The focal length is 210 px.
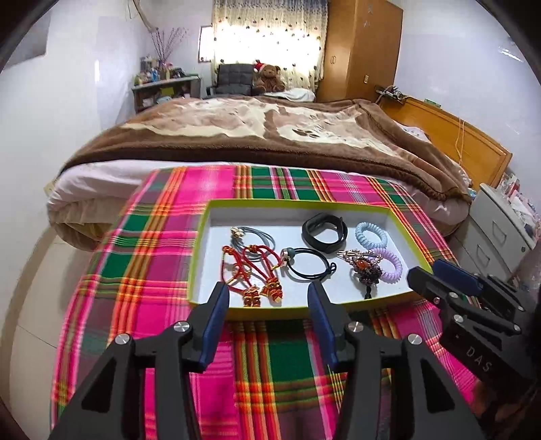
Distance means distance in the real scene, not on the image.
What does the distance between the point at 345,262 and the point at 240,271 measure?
12.8cm

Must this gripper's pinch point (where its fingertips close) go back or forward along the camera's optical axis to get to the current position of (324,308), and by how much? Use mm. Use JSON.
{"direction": "back", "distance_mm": 39}

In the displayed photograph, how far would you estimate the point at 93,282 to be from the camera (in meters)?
0.177

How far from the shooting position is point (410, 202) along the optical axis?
375 mm

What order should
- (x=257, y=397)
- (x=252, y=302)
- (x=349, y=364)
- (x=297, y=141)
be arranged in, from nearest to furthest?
(x=349, y=364) → (x=257, y=397) → (x=252, y=302) → (x=297, y=141)

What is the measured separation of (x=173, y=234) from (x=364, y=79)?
2168 mm

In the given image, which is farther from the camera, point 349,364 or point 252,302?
point 252,302

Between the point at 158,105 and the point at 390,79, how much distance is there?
212.5cm

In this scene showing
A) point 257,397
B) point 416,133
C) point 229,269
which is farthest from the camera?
point 416,133

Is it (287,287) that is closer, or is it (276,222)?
(287,287)

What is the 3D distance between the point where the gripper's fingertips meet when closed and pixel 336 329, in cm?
6.2

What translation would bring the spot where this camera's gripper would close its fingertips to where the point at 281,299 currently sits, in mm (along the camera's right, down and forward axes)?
(14, 30, 65)

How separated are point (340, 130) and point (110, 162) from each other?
3.716ft

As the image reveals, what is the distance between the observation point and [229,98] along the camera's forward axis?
1.502m

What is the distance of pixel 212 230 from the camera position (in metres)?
0.265

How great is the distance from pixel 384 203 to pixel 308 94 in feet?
7.356

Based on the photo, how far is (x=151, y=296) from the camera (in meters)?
0.185

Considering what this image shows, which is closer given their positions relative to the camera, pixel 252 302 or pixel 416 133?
pixel 252 302

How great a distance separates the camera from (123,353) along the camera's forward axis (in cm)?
5.4

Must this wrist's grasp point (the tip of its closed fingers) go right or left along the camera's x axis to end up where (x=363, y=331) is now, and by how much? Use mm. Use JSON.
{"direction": "right", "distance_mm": 40}

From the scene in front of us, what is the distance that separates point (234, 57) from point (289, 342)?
9.052 feet

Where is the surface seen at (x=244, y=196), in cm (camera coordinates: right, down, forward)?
(-3.7, -5.8, 32.8)

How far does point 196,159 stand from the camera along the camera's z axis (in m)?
0.499

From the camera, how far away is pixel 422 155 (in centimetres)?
76.9

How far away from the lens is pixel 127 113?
1.565 m

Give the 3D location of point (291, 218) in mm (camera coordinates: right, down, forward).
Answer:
(34, -20, 286)

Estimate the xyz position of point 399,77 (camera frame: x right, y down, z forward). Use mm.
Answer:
(1316, -1542, 1305)
